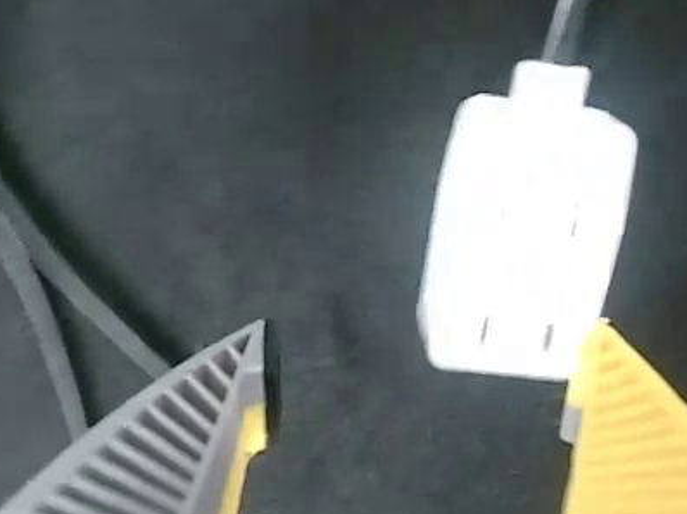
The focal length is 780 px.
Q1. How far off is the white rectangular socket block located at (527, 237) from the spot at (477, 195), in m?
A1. 0.01 meters

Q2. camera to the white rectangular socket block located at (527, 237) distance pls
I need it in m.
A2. 0.13 meters

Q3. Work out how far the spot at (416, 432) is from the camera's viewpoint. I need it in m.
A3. 0.18 meters

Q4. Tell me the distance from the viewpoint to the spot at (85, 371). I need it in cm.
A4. 17 centimeters

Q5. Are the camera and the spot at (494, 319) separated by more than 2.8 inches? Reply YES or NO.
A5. YES

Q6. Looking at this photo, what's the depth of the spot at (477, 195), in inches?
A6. 5 inches

